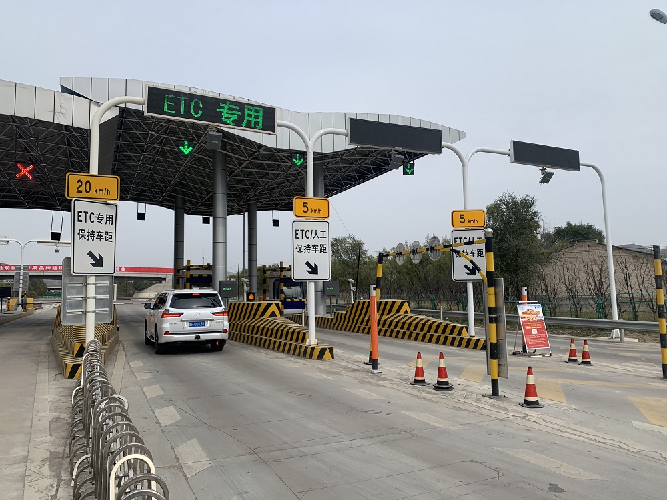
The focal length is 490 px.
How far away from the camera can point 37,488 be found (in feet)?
14.8

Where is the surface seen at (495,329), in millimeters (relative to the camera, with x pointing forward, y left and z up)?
(8500, -2839, -1382)

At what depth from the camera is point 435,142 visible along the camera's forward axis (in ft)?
51.4

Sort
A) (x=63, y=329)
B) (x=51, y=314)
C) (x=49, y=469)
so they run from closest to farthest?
(x=49, y=469) < (x=63, y=329) < (x=51, y=314)

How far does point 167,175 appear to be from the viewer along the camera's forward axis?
3334 cm

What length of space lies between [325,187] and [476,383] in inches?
1181

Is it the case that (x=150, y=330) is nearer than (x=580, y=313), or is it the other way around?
(x=150, y=330)

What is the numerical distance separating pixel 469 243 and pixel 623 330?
35.2ft

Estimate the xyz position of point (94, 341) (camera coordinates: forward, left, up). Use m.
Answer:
(7.69, 3.78, -1.45)

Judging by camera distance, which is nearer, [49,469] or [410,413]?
[49,469]

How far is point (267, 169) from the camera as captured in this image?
32.5 metres

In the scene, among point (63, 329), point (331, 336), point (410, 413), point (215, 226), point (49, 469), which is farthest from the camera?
point (215, 226)

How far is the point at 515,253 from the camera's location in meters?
29.3

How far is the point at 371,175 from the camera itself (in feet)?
111

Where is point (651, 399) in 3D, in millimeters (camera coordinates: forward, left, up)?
(8102, -5307, -2495)

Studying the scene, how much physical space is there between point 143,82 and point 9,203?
2623 cm

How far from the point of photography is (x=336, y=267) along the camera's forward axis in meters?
53.3

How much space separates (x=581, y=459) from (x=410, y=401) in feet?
10.3

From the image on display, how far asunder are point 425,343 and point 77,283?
1171 centimetres

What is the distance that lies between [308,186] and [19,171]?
494 inches

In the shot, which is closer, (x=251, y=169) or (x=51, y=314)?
(x=251, y=169)

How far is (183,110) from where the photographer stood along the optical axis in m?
11.3

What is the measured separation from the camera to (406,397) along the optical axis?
27.2 ft
